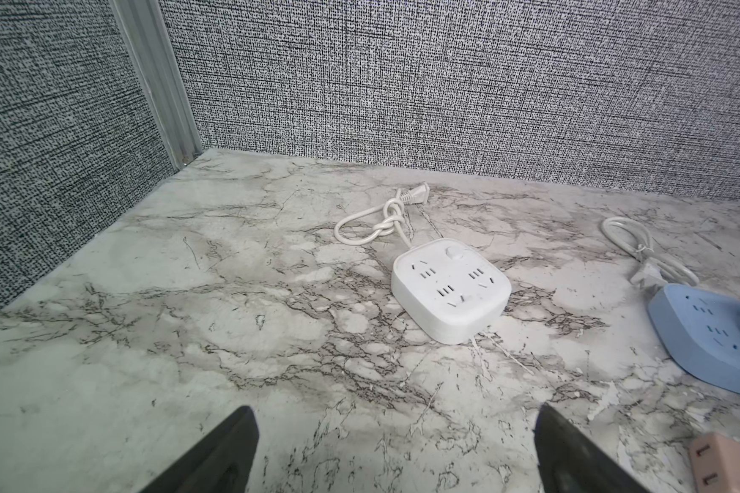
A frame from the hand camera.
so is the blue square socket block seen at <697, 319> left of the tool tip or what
no
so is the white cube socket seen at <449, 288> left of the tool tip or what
no
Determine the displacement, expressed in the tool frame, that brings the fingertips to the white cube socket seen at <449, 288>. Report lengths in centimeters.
5.6 centimeters right, 5.2 centimeters down, 16.3 centimeters forward
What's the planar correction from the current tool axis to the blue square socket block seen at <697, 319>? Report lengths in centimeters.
28.8 centimeters right, 7.7 centimeters down
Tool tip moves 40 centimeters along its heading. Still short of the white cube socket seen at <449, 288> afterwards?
no
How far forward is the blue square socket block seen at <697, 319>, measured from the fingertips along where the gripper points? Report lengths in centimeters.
14.9 centimeters
